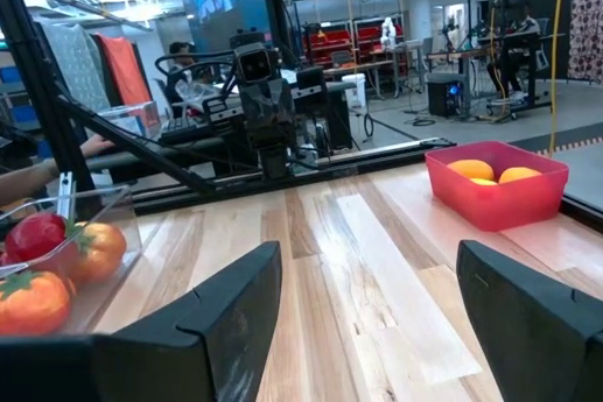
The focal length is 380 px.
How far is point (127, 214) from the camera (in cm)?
57.7
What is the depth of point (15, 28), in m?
0.59
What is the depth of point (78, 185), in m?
0.69
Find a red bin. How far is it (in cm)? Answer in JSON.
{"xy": [518, 203], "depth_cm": 46.8}
